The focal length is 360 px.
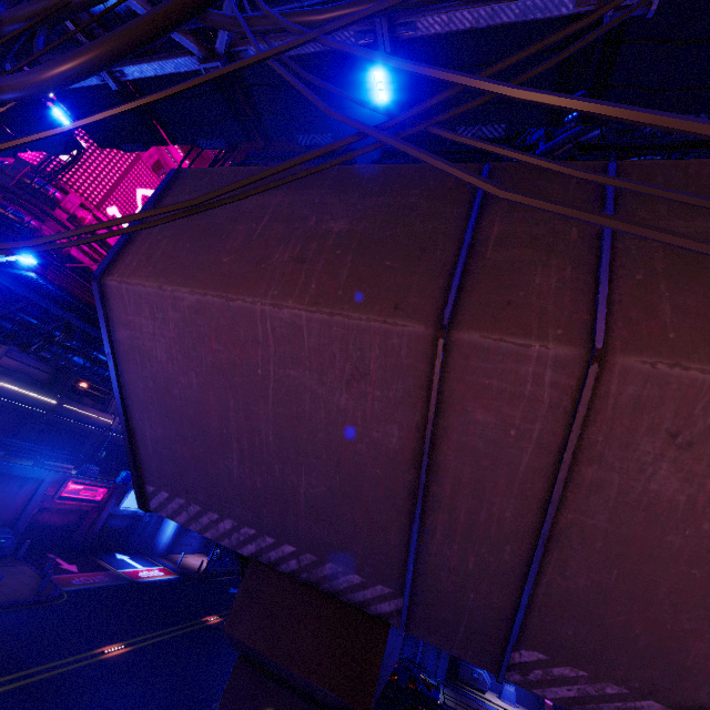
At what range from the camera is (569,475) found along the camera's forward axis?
378 centimetres

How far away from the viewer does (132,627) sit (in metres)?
18.2

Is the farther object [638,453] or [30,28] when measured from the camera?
[30,28]

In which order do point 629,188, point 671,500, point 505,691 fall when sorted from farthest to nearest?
point 505,691
point 671,500
point 629,188

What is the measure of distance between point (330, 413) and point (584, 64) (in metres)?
63.4

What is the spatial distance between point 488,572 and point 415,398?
2501 millimetres

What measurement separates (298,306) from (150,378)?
11.3 ft

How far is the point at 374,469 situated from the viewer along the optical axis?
4.80m

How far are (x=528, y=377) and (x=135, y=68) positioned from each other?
762cm

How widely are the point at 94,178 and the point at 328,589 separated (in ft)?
105

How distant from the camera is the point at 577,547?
3.98 meters

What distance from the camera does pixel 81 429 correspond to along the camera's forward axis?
29938 mm

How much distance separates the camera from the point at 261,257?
5.15m

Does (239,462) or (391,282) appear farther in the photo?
(239,462)

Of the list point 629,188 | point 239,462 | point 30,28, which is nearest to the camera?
point 629,188

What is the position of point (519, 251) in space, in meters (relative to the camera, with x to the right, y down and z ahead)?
(1.90, -1.19, 4.09)

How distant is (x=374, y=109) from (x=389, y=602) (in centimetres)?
625

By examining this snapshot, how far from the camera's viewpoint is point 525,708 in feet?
84.1

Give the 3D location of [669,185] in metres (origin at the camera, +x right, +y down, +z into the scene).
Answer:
(3.53, -1.90, 3.98)

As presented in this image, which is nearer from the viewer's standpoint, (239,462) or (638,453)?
(638,453)

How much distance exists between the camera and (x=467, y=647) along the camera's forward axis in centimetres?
508

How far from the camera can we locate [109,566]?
969 inches

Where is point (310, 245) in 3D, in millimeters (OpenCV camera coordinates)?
(-634, -1541, 5008)
